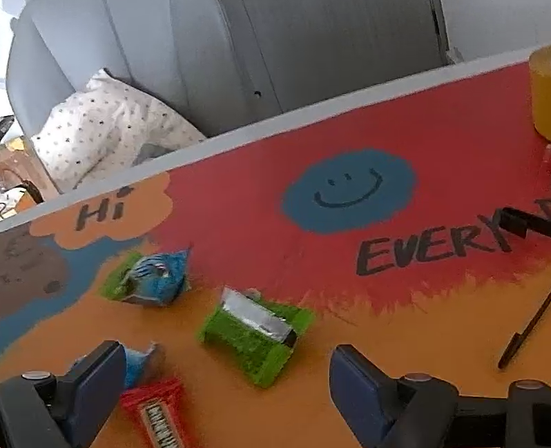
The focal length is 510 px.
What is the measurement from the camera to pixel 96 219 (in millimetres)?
442

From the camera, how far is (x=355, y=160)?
1.276ft

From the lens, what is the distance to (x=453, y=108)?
40.3 centimetres

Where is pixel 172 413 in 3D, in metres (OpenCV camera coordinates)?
(-0.050, 0.094, 0.242)

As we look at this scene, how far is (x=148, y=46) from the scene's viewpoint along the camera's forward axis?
95.1 centimetres

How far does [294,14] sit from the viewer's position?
1804 mm

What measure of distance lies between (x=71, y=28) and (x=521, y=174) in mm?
911

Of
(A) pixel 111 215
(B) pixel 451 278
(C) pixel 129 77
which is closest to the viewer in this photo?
(B) pixel 451 278

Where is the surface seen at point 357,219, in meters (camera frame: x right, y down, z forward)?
(0.054, -0.003, 0.337)

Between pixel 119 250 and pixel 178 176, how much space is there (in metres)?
0.095

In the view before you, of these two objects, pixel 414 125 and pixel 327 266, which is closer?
pixel 327 266

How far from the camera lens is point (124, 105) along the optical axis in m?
0.924

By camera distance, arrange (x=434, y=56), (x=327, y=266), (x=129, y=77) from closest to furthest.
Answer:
(x=327, y=266)
(x=129, y=77)
(x=434, y=56)

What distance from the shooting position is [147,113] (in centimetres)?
93.7

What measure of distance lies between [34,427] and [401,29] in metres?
2.016

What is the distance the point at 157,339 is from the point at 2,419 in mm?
237

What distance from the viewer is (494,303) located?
0.829ft

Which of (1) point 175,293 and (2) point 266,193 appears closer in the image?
(1) point 175,293

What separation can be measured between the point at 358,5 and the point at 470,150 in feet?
5.362

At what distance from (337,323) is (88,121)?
760 millimetres

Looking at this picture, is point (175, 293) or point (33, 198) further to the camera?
point (33, 198)

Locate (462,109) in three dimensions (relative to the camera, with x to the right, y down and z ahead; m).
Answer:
(0.155, -0.093, 0.399)

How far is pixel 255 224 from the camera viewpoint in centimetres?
36.6
